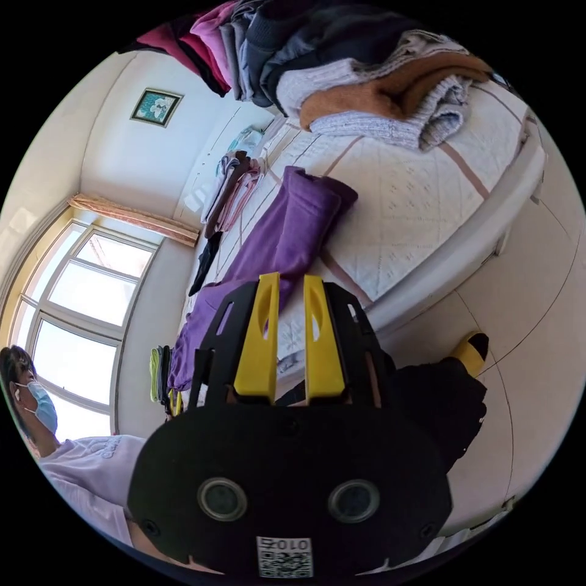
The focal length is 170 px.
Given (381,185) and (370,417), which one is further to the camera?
(381,185)

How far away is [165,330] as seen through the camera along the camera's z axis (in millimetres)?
1329

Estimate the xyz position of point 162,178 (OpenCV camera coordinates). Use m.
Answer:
(-1.662, -1.546, 1.466)

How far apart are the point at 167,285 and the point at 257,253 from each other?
1.827m

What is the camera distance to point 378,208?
0.145 metres

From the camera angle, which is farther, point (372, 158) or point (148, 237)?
point (148, 237)

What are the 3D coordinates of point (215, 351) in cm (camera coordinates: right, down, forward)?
(-3.6, 2.4, 7.3)

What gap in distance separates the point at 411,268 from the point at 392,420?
0.510 ft

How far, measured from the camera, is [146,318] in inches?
49.27

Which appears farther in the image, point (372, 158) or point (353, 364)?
point (372, 158)

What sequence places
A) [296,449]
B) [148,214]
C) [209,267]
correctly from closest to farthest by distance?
[296,449] < [209,267] < [148,214]

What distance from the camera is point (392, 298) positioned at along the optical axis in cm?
19.0

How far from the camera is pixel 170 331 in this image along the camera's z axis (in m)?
1.353

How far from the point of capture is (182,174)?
1.533 metres

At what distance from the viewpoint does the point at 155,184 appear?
148.6 centimetres

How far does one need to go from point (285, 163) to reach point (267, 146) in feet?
1.768

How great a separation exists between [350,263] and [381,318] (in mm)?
99

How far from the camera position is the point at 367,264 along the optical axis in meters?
0.169

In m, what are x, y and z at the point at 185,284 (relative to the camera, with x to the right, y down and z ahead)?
(-1.202, -0.178, 1.715)

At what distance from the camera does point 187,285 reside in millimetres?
1560

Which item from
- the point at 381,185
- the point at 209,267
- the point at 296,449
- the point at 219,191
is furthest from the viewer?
the point at 209,267

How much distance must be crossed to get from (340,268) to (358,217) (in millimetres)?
59

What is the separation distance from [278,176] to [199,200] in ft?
7.013
